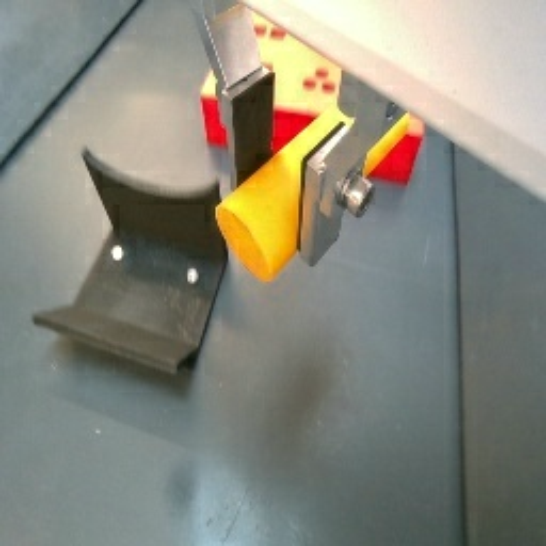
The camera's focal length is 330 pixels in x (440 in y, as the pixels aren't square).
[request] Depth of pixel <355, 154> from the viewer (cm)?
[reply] 10.3 centimeters
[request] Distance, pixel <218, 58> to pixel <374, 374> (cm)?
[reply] 21.4 centimeters
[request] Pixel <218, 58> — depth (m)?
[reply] 0.118 meters
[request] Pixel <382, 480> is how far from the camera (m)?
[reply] 0.230 meters
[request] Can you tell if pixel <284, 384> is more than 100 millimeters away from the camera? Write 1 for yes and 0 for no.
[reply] 1
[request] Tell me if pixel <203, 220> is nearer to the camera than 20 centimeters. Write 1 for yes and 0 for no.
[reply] 0
